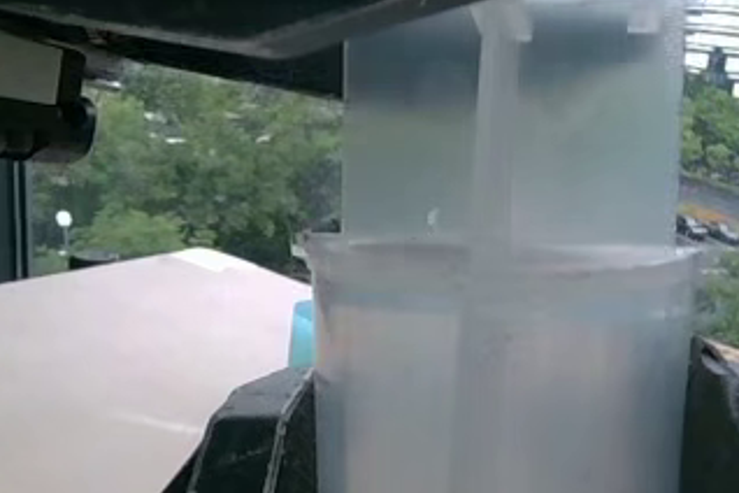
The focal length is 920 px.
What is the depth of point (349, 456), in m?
0.09
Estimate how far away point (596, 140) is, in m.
0.08
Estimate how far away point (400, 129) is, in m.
0.09
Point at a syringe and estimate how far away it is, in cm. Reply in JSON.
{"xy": [505, 284], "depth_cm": 7.8}
